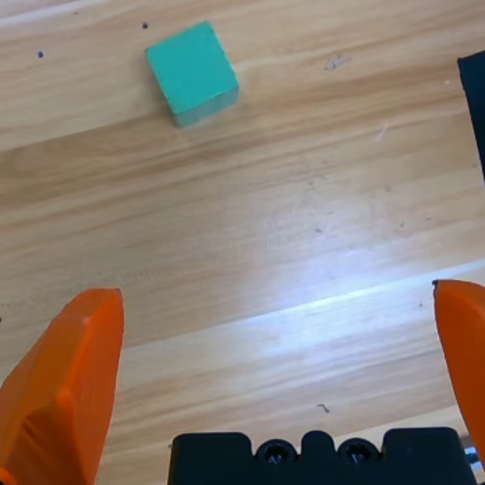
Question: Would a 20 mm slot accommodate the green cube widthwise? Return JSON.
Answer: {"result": false}

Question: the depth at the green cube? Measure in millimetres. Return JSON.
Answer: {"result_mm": 302}

